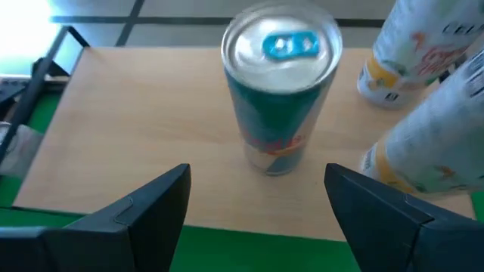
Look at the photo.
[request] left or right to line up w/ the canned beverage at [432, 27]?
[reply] right
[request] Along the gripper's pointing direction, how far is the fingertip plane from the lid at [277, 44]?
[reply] about 0.018 m
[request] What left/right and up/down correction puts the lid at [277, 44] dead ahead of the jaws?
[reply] right by 0.005 m, then up by 0.056 m
